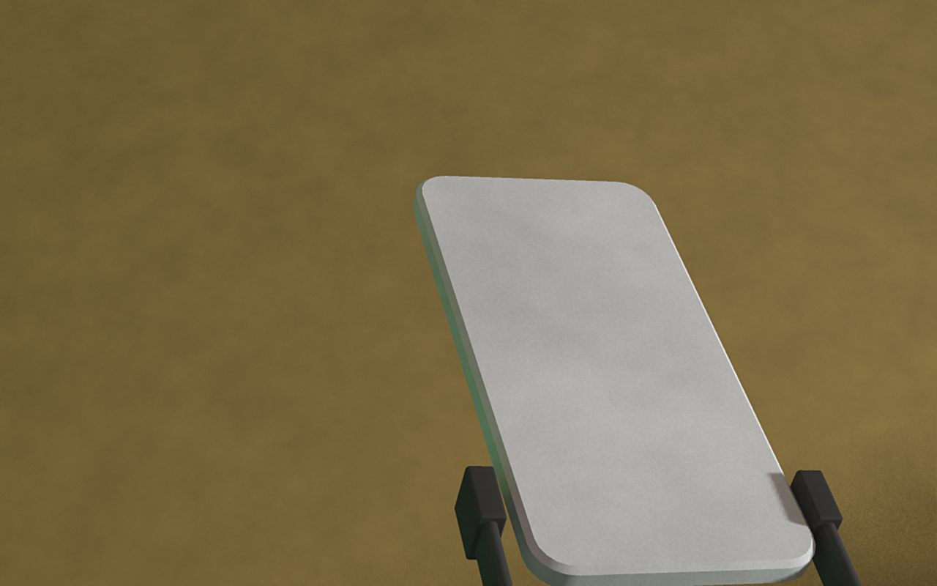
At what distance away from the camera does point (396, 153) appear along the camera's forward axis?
194.9 centimetres

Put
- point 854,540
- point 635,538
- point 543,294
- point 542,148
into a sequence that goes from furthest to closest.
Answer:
point 542,148
point 854,540
point 543,294
point 635,538

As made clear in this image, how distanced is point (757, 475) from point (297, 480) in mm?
1278

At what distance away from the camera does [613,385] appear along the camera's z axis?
0.461 m

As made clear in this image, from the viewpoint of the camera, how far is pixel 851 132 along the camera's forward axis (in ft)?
6.419

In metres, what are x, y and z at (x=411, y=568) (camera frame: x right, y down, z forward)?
(-0.052, 0.251, 1.635)

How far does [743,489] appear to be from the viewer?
44.1 cm

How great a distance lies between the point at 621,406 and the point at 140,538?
1267mm

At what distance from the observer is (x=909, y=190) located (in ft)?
6.247

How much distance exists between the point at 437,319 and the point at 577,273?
1316mm

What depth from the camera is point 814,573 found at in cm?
162.5

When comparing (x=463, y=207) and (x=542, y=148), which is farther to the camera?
(x=542, y=148)

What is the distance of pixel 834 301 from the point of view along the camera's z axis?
181.5 centimetres

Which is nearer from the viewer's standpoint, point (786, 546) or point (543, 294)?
point (786, 546)

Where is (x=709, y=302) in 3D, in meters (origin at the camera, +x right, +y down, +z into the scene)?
(0.244, 0.010, 1.816)

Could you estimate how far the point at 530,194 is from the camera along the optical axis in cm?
52.0

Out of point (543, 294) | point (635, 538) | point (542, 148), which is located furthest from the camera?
point (542, 148)

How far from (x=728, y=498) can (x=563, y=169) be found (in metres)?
1.505

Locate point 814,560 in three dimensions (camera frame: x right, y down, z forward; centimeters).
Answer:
(8.4, 6.5, 43.9)

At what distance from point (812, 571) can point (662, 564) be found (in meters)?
1.254

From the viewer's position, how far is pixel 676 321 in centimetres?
48.7

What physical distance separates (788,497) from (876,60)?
5.433ft
